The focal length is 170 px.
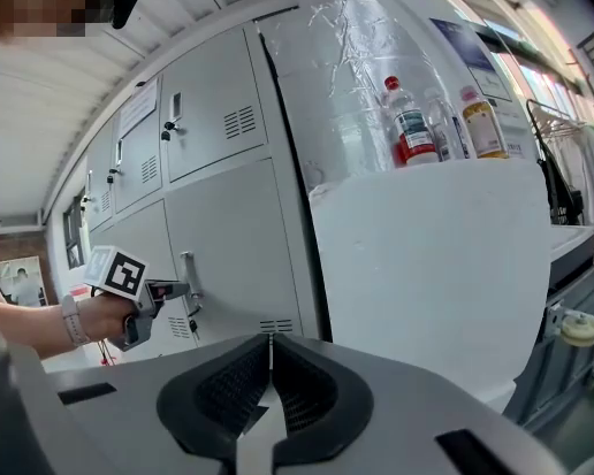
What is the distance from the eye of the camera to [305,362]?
71 mm

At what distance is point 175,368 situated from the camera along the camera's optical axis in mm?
52

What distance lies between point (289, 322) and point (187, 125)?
1.666 ft

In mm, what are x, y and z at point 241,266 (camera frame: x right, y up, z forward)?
(-110, -57, 330)

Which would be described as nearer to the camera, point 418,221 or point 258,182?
point 418,221

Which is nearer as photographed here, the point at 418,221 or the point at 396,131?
the point at 418,221

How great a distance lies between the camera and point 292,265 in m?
0.316

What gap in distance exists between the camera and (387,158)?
1.157 ft

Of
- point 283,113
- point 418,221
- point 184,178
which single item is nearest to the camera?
point 418,221

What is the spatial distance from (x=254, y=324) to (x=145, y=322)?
21.1 cm

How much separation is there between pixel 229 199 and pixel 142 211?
0.292m

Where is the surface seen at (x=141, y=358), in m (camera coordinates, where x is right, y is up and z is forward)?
(-0.590, -0.465, 0.425)

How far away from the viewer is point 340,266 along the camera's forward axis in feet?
0.831

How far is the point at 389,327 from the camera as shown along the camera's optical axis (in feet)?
0.800

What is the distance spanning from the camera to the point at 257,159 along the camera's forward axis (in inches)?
12.44

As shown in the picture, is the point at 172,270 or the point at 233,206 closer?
the point at 233,206

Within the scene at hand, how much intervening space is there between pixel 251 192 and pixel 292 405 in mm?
317

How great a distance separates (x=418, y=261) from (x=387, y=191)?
0.110 meters

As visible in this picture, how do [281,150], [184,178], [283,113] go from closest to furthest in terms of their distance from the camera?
[281,150] → [184,178] → [283,113]

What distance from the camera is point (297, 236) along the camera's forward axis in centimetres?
31.3

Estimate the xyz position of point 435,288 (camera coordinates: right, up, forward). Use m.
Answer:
(0.212, -0.073, 0.227)

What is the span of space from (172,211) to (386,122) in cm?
53.1

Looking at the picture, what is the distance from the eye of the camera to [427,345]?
0.232m
